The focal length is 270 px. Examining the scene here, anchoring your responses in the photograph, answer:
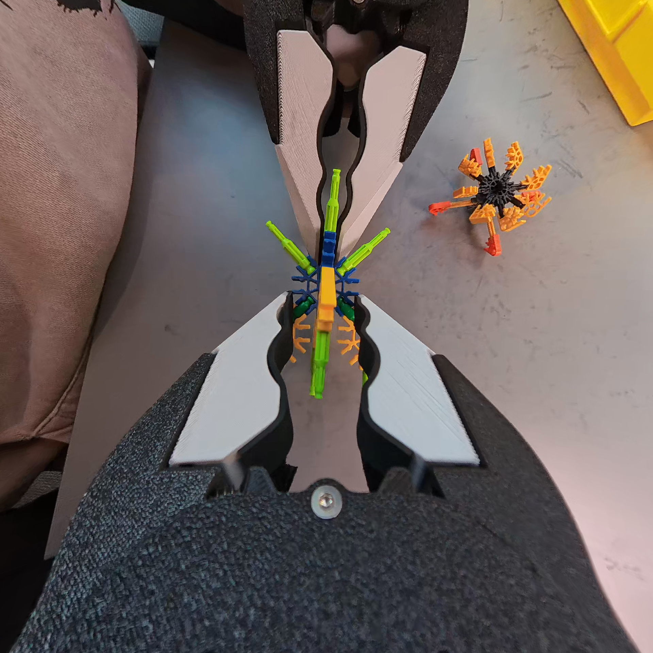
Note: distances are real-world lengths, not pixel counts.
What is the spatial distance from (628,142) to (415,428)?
0.314 meters

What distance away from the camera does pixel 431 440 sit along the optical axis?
0.220 feet

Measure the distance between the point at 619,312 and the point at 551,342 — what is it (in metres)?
0.057

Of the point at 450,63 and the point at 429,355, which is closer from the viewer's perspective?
the point at 429,355

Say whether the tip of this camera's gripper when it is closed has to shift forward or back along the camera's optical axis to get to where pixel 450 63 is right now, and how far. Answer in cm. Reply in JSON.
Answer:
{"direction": "back", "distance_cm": 3.4}

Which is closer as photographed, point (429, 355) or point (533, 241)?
point (429, 355)

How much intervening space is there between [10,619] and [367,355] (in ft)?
0.782

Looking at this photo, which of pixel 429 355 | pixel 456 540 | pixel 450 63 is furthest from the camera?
pixel 450 63

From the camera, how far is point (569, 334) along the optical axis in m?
0.195

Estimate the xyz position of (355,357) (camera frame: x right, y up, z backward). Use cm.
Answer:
(2.0, -2.1, -18.7)

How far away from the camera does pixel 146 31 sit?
0.751ft

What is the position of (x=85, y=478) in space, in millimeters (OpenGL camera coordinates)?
(-153, -97, -174)

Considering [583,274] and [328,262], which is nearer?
[328,262]

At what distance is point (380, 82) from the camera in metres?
0.122

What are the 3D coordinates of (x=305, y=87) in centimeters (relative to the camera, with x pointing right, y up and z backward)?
(-1.0, 10.7, -12.3)

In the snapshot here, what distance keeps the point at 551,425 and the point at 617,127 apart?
0.795 ft

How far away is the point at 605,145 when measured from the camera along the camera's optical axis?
217mm

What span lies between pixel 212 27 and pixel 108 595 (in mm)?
333

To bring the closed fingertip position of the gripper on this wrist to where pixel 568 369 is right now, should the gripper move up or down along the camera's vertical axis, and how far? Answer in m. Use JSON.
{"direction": "down", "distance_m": 0.045}

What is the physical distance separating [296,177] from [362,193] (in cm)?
3.5

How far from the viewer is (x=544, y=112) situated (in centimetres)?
22.0

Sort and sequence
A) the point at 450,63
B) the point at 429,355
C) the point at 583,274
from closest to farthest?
the point at 429,355, the point at 450,63, the point at 583,274

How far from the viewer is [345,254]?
6.33 inches

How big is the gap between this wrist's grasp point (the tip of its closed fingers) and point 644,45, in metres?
0.277

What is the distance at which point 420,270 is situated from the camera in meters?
0.199

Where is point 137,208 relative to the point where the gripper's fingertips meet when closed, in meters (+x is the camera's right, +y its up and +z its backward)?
(-0.139, 0.072, -0.048)

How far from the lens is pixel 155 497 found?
0.184ft
